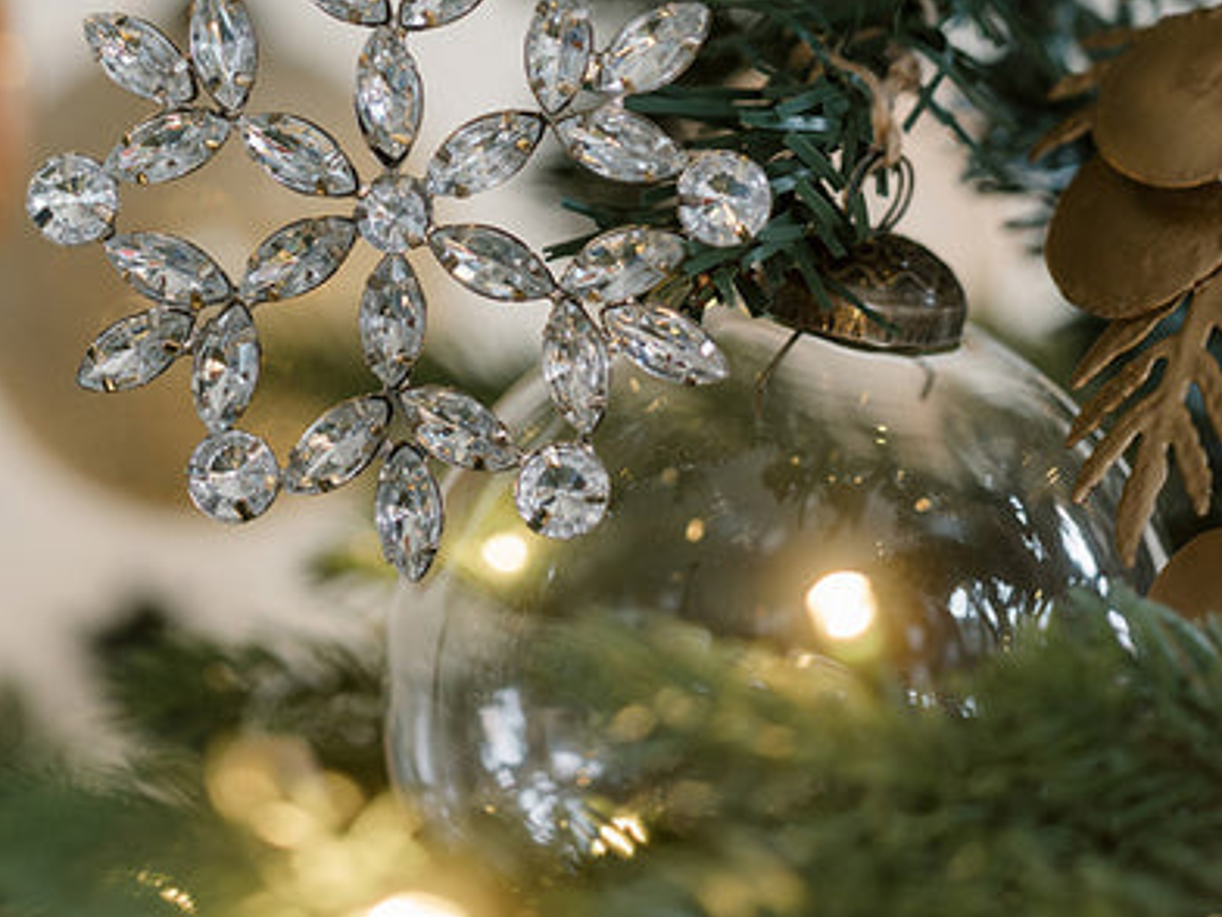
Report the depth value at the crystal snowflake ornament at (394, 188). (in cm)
Its depth is about 36.4 centimetres.
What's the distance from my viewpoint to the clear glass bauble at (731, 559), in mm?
It's about 351 millimetres away.
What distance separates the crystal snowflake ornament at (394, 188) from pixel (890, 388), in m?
Roughly 0.065 metres.
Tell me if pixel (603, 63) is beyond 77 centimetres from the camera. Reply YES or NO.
NO.
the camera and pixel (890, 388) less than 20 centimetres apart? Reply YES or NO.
NO.
